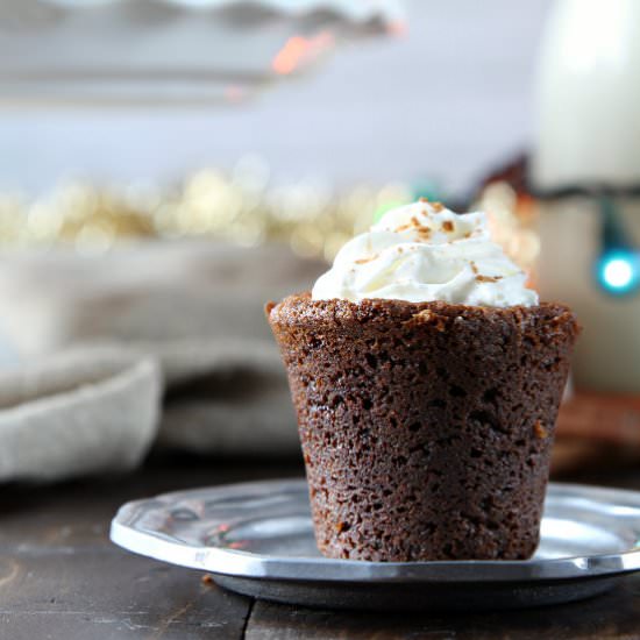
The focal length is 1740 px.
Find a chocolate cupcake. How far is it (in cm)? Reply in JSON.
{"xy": [425, 391], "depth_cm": 31.0}
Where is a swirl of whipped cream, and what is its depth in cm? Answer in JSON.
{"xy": [426, 261], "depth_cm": 32.1}
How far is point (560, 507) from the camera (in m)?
0.350
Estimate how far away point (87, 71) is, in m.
0.423
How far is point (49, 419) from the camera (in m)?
0.405
